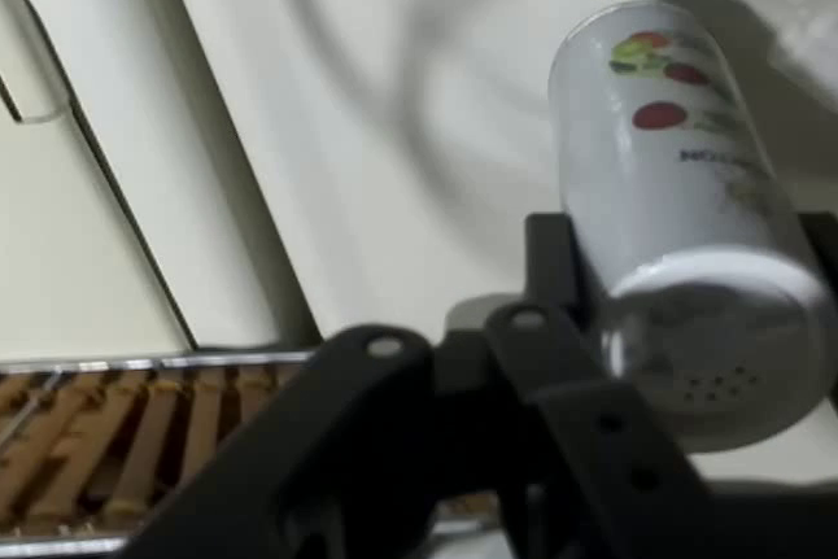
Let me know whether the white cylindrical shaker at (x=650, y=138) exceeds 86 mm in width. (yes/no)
no
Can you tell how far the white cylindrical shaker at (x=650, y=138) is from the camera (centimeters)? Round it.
16
